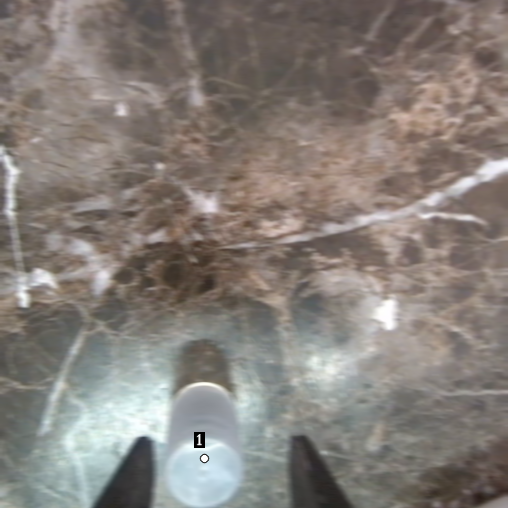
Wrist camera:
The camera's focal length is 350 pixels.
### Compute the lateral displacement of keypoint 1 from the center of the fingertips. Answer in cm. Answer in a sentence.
The horizontal offset in the image from the tool tip to keypoint 1 is 0.4 centimeters to the left.

